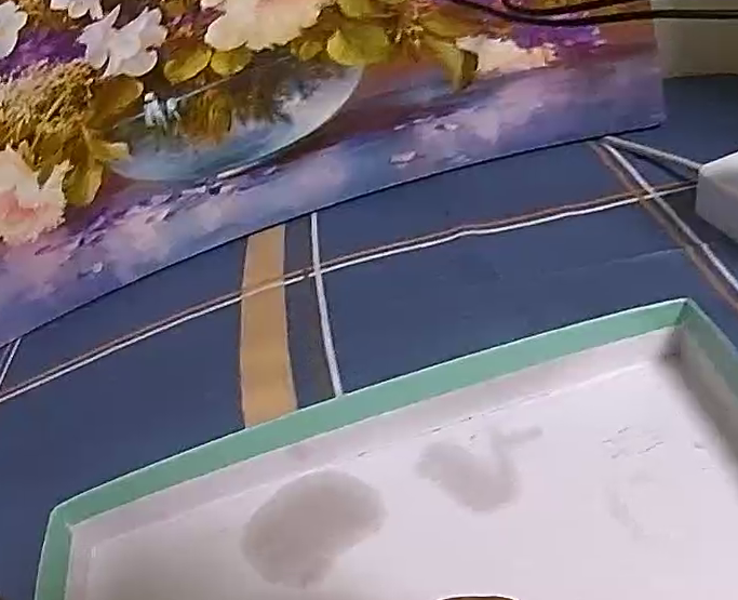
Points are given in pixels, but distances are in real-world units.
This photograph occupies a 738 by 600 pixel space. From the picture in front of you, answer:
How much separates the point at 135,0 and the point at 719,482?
0.41 m

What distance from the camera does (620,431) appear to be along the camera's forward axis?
0.805 feet

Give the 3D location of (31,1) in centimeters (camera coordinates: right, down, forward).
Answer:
(-21.9, -20.7, 36.1)

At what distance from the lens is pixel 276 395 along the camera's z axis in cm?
30.6

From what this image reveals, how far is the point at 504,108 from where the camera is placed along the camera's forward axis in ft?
1.39

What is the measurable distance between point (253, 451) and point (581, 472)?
0.13 meters

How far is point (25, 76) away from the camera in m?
0.38

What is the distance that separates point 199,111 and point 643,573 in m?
0.36

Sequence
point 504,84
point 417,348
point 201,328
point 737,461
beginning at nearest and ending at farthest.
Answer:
point 737,461 < point 417,348 < point 201,328 < point 504,84

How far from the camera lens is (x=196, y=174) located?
424mm

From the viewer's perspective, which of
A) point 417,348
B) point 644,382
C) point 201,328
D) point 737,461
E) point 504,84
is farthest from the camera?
point 504,84

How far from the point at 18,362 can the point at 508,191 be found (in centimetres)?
34.7

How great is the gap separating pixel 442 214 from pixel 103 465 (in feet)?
0.78

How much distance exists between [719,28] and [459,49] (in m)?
0.26

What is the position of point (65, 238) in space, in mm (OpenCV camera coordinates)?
(-210, -54, 430)

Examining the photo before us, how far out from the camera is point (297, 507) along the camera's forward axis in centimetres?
26.0

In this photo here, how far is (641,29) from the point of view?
40.2 centimetres

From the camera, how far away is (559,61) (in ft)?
1.35

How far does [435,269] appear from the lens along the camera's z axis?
0.35 meters

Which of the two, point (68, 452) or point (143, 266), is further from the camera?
point (143, 266)

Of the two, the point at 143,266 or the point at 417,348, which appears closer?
the point at 417,348

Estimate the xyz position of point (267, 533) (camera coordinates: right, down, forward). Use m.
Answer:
(-0.043, 0.092, 0.254)

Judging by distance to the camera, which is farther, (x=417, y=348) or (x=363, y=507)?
(x=417, y=348)
